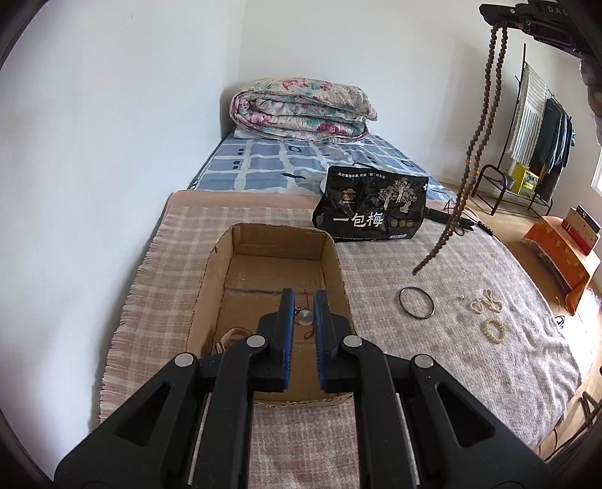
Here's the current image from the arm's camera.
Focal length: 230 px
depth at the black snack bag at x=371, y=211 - 44 cm.
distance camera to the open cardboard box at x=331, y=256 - 35 cm.
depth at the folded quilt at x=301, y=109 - 101 cm.
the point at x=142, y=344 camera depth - 23 cm.
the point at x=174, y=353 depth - 23 cm.
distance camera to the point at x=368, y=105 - 99 cm.
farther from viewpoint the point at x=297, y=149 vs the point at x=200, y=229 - The point at x=297, y=149.
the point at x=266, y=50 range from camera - 112 cm.
